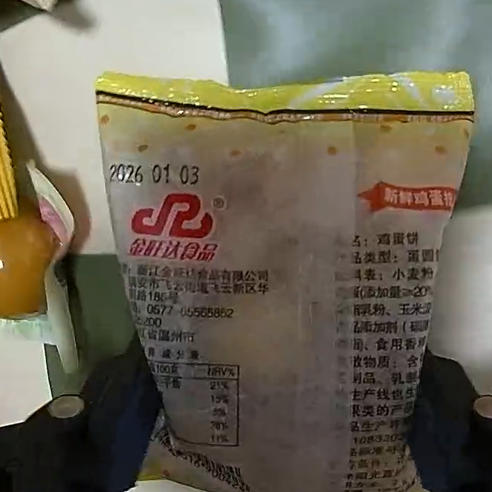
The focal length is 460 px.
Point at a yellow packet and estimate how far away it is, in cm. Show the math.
Position in the image: (281, 223)
Edge pixels: (125, 289), (434, 287)
Apparent span = sqrt((434 - 125)^2 + (289 - 287)^2) = 309 px
True span ≈ 6.0 cm
Depth = focal length * true span / apparent span = 460 * 6.0 / 309 = 8.9 cm
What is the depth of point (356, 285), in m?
0.083
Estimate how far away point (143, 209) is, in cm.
8.5
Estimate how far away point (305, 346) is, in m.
0.086
